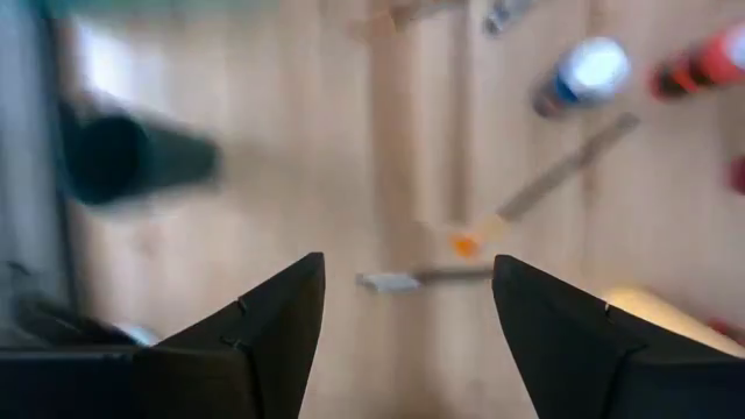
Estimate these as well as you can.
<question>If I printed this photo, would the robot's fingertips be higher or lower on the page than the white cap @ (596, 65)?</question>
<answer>Lower</answer>
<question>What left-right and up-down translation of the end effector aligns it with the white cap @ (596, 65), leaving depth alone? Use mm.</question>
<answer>Right 117 mm; up 62 mm</answer>
